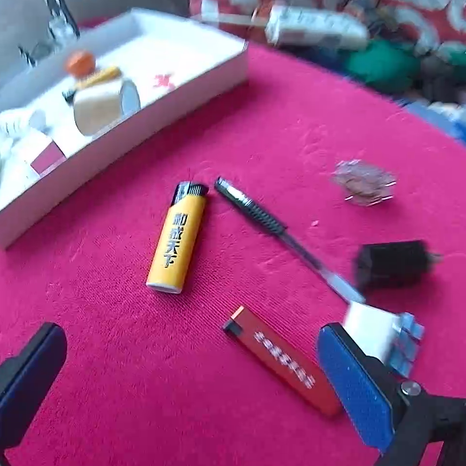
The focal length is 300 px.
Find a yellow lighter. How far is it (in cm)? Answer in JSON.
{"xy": [184, 215], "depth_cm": 20.2}
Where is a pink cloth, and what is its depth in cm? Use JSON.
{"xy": [160, 434], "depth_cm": 14.8}
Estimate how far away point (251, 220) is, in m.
0.20
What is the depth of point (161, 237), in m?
0.20
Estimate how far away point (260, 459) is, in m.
0.13
